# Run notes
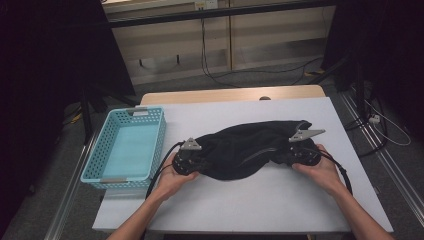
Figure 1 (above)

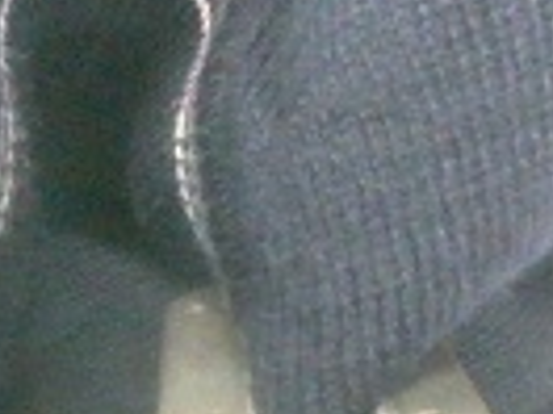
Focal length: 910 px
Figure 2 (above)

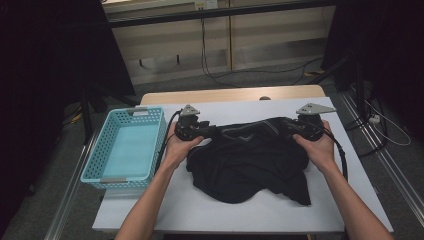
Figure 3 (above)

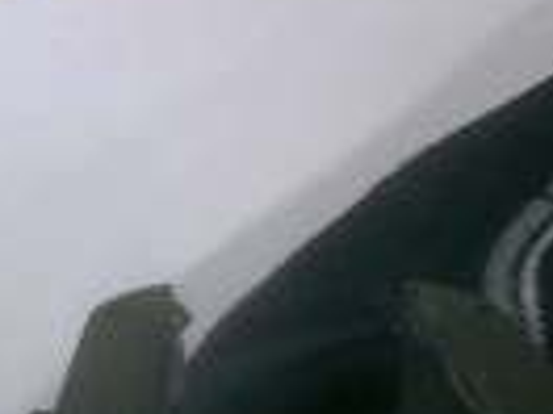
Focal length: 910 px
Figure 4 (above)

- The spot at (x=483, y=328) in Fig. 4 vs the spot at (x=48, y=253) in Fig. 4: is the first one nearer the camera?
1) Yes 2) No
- 1
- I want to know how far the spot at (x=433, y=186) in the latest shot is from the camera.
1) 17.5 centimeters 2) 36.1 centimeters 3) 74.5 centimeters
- 1
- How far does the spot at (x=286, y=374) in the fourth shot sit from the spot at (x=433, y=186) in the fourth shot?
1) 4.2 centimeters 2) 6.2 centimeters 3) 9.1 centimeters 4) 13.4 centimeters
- 2
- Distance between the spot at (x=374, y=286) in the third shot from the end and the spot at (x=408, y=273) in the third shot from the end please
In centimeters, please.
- 0.3 centimeters.
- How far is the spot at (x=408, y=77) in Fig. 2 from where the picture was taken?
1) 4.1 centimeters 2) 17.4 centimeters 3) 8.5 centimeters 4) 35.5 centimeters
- 3
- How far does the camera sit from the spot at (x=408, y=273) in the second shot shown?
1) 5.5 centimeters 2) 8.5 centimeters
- 2
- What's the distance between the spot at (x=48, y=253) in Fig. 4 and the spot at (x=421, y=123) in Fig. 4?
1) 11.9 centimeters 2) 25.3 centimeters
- 1
